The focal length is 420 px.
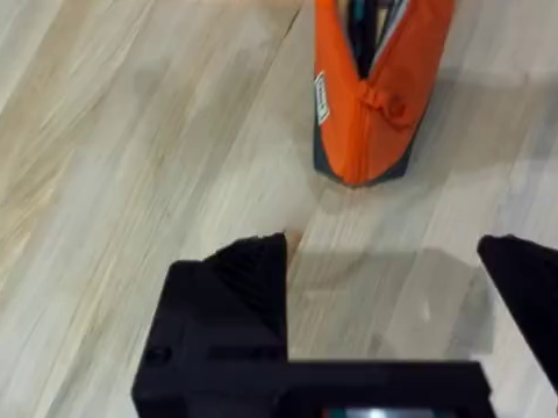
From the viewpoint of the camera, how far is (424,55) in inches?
11.73

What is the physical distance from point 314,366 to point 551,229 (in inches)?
12.19

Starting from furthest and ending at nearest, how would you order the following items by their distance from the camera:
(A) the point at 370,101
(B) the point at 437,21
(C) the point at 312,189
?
(C) the point at 312,189, (B) the point at 437,21, (A) the point at 370,101

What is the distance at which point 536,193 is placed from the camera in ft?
1.113

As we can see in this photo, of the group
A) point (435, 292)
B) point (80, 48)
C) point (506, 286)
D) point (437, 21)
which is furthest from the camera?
point (80, 48)

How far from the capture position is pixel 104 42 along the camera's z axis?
0.418 metres

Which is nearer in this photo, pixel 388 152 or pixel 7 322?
pixel 388 152

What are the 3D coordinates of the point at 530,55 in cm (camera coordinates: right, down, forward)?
(21.7, -13.3, 36.2)

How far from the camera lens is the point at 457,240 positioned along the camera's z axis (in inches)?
13.38

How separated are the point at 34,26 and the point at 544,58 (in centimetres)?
48.3

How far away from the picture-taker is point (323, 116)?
1.084 feet

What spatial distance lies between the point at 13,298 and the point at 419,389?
1.283ft

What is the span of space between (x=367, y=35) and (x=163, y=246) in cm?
24.7

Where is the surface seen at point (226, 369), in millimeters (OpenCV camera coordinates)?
(-14, 43, 113)

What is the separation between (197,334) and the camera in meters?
0.126

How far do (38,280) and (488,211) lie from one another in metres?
0.390

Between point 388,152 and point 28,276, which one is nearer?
point 388,152

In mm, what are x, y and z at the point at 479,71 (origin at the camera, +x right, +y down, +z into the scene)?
(174, -119, 365)

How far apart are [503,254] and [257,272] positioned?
0.105m

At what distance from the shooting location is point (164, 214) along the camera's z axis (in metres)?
0.376

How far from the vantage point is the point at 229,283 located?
15.0 centimetres

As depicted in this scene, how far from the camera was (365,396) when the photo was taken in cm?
9.9

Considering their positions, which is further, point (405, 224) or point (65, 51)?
point (65, 51)
